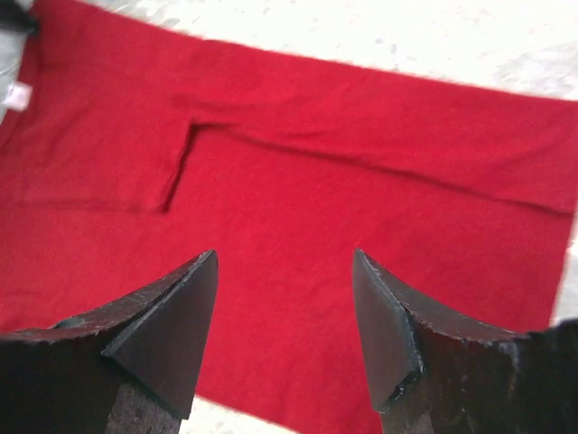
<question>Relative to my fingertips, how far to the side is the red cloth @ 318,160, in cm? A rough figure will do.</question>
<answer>Taken left-right from the claw, the red cloth @ 318,160 is located 3 centimeters to the right.</answer>
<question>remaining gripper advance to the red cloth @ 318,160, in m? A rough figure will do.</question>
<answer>Counting only the direction the gripper points, the red cloth @ 318,160 is ahead of the jaw tips by 0.20 meters.</answer>
